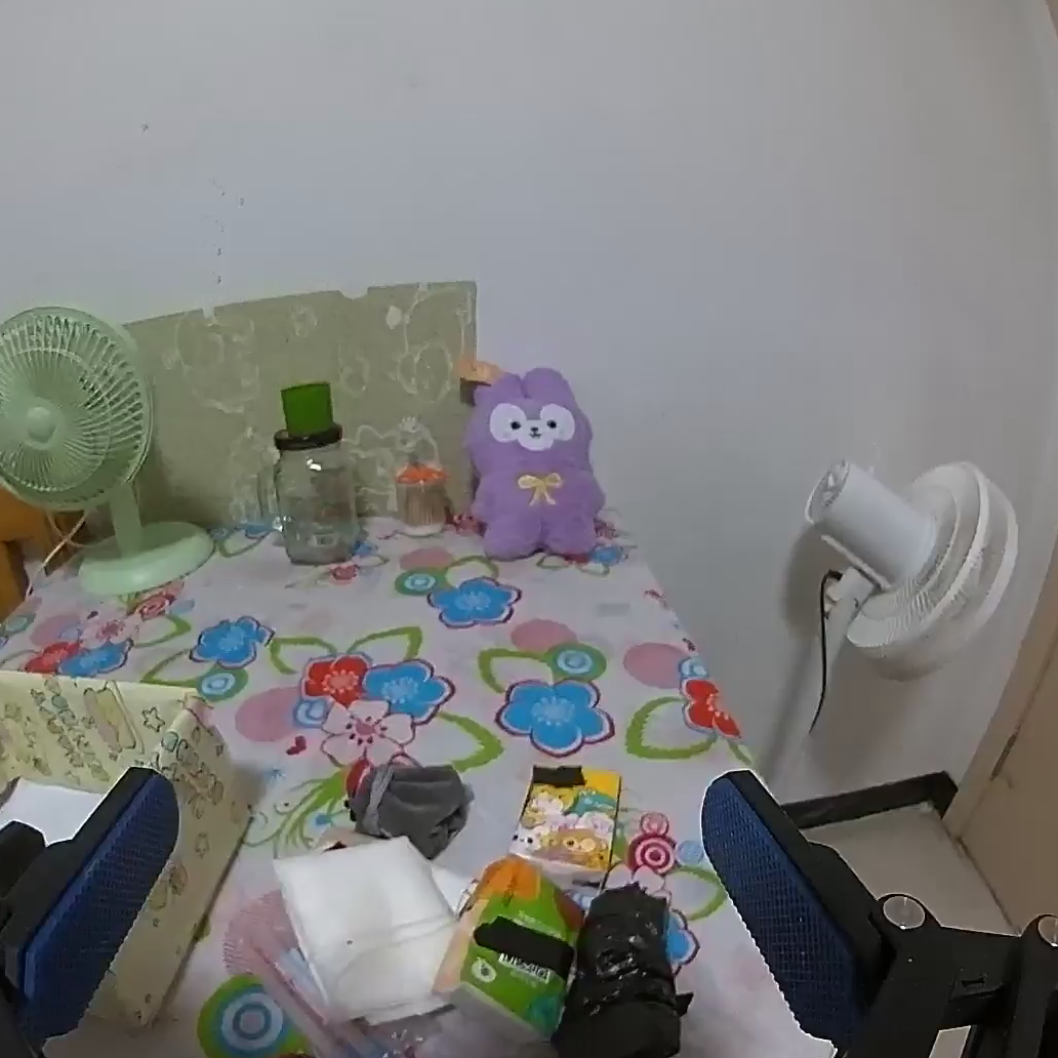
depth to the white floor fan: 56.7 centimeters.
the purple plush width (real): 12.3 centimeters.
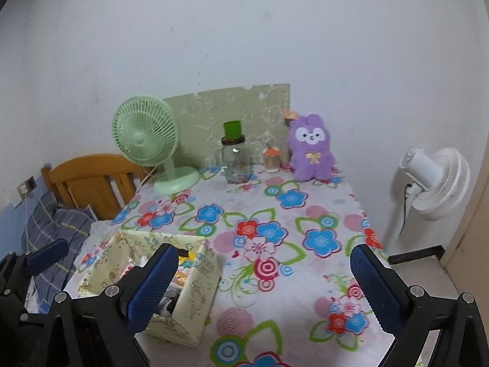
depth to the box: 20.2 centimeters.
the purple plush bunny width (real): 11.9 centimeters.
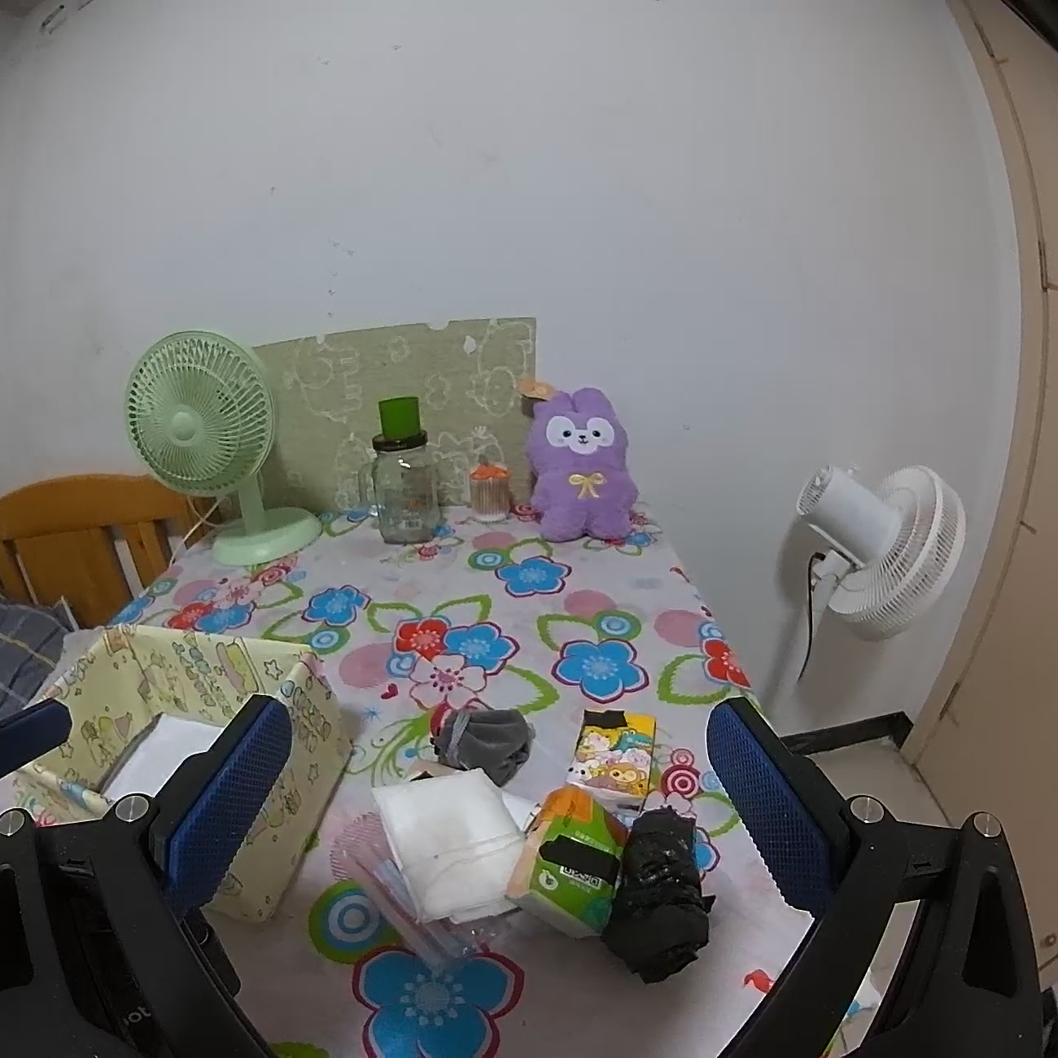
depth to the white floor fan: 55.5 centimeters.
